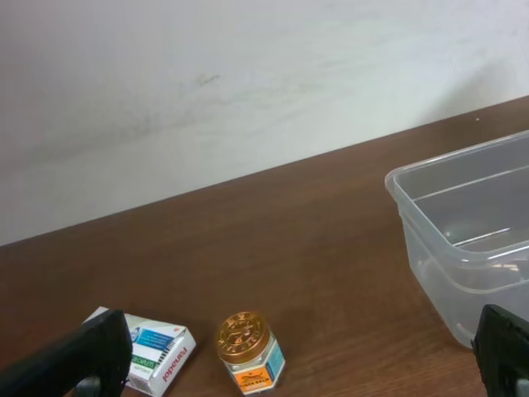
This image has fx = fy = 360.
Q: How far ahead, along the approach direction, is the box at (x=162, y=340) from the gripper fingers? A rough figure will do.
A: Roughly 15 centimetres.
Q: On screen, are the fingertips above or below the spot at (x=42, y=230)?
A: Below.
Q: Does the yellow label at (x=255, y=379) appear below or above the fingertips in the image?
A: Below.
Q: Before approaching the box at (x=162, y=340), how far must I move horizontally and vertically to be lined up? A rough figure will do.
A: Left by 12 centimetres, down by 17 centimetres.
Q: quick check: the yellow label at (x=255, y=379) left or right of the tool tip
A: Left.
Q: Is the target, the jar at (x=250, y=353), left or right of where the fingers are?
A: Left.
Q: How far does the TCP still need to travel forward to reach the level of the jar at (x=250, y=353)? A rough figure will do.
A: Roughly 11 centimetres.
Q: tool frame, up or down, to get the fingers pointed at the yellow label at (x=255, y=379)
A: Down.
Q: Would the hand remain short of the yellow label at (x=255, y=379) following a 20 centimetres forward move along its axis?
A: No.
